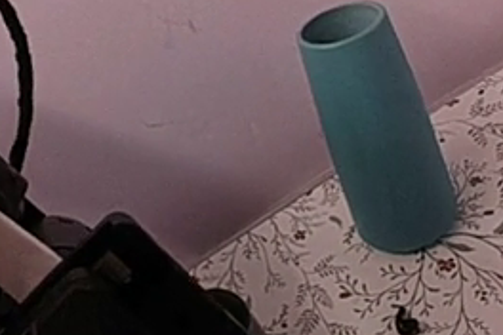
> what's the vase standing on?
a white floral-patterned surface
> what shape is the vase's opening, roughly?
round
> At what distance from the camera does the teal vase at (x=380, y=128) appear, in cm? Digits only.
49.8
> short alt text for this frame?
Teal vase on floral cloth by a wall
